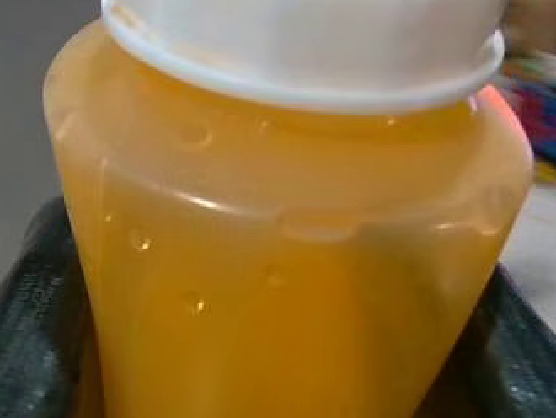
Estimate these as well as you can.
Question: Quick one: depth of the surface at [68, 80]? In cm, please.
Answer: 6.1 cm

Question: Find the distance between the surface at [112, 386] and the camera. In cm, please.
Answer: 6.8 cm

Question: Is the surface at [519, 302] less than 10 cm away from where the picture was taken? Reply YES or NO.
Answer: YES

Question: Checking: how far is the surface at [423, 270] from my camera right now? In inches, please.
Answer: 2.3 in

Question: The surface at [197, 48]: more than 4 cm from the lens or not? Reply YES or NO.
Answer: YES

